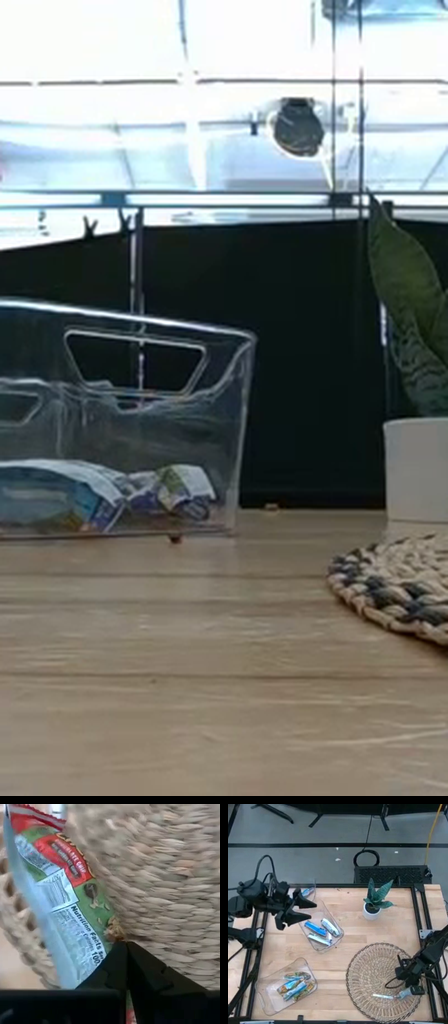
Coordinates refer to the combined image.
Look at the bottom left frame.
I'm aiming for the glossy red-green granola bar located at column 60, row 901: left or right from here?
left
